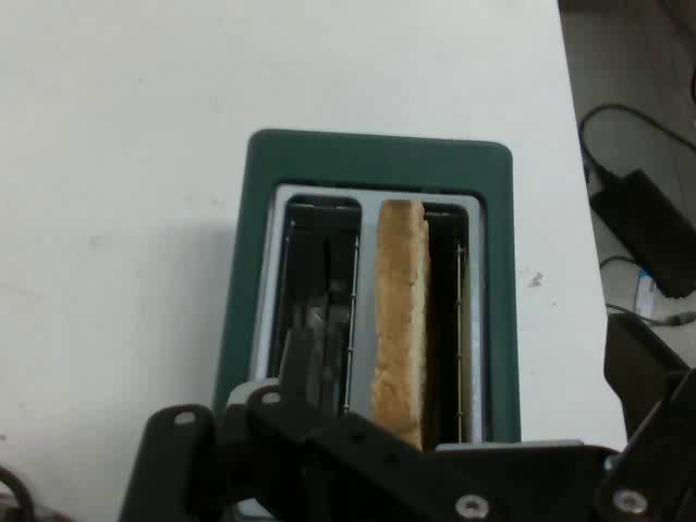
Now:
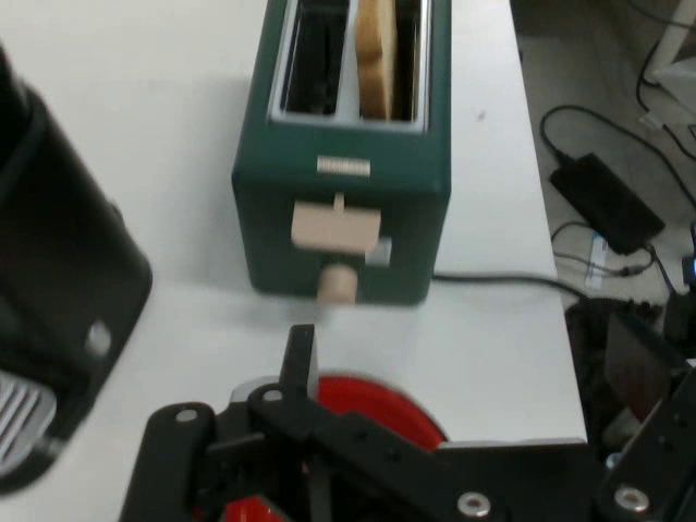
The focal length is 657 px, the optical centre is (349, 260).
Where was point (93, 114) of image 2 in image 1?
[17, 294]
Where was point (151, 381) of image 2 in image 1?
out of view
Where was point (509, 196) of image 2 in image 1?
[576, 416]
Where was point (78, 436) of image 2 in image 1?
out of view
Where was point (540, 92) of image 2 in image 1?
[579, 88]
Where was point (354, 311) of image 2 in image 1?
out of view
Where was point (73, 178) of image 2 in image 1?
out of view
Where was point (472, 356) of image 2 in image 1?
out of view
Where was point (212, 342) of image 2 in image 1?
out of view
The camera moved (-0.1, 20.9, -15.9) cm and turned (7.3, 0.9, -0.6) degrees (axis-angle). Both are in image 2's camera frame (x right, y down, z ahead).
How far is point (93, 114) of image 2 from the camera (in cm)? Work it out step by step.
Match in image 1: (17, 294)
Lens distortion: small
With the camera's turn undone = (17, 294) rotated by (-7.3, -0.9, 0.6) degrees = (-2, 376)
Parallax in y = 376 - 114 = 262 px
Pixels from centre = 376 - 260 = 116 px
Depth = (focal length · move down - pixels from centre · move ahead) / parallax = (657 · 20.9 - 116 · (-15.9)) / 262 = (13731.3 - (-1844.4)) / 262 = 15575.7 / 262 = 59.4 cm
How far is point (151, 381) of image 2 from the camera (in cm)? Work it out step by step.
Match in image 1: out of view, so can't triangulate
Estimated depth ≈ 47.1 cm
